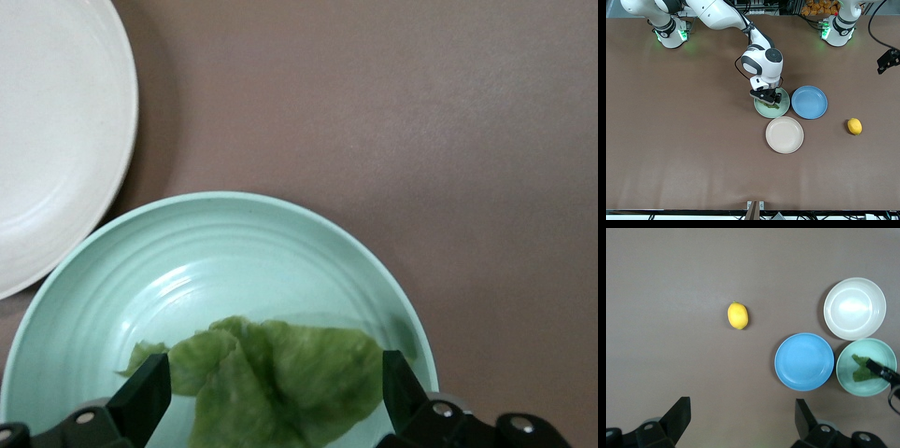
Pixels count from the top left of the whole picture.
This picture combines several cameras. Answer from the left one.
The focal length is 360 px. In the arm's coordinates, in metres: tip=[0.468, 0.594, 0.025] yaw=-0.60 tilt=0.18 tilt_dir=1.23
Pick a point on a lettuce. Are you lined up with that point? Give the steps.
Lettuce: at (279, 372)
Spot straight below the gripper: (277, 356)
Error right in the image ≈ 0.001 m
Error up in the image ≈ -0.007 m
Image right, in the arm's axes = (cos(yaw), sin(yaw)) = (cos(-0.60), sin(-0.60)) = (0.825, -0.565)
Image up, in the arm's axes = (-sin(yaw), cos(yaw)) = (0.565, 0.825)
Move = error right × image right + error up × image up = 0.001 × (0.825, -0.565) + (-0.007) × (0.565, 0.825) = (-0.003, -0.006) m
Target = tip + move = (0.468, 0.594) + (-0.003, -0.006) = (0.465, 0.588) m
Distance to move = √((-0.003)² + (-0.006)²) = 0.007 m
Lined up (within 0.02 m)? 0.007 < 0.02, so yes
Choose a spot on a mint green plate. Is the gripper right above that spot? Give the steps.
Mint green plate: at (215, 270)
Spot straight below the gripper: (277, 356)
Error right in the image ≈ -0.032 m
Error up in the image ≈ 0.038 m
Image right, in the arm's axes = (cos(yaw), sin(yaw)) = (cos(-0.60), sin(-0.60)) = (0.825, -0.565)
Image up, in the arm's axes = (-sin(yaw), cos(yaw)) = (0.565, 0.825)
Move = error right × image right + error up × image up = -0.032 × (0.825, -0.565) + 0.038 × (0.565, 0.825) = (-0.005, 0.049) m
Target = tip + move = (0.468, 0.594) + (-0.005, 0.049) = (0.463, 0.643) m
Distance to move = √((-0.005)² + 0.049²) = 0.049 m
Lined up (within 0.02 m)? 0.049 ≥ 0.02, so no
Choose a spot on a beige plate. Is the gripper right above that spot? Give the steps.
Beige plate: at (55, 139)
Spot straight below the gripper: (277, 356)
Error right in the image ≈ -0.117 m
Error up in the image ≈ 0.108 m
Image right, in the arm's axes = (cos(yaw), sin(yaw)) = (cos(-0.60), sin(-0.60)) = (0.825, -0.565)
Image up, in the arm's axes = (-sin(yaw), cos(yaw)) = (0.565, 0.825)
Move = error right × image right + error up × image up = -0.117 × (0.825, -0.565) + 0.108 × (0.565, 0.825) = (-0.036, 0.155) m
Target = tip + move = (0.468, 0.594) + (-0.036, 0.155) = (0.432, 0.749) m
Distance to move = √((-0.036)² + 0.155²) = 0.159 m
Lined up (within 0.02 m)? 0.159 ≥ 0.02, so no
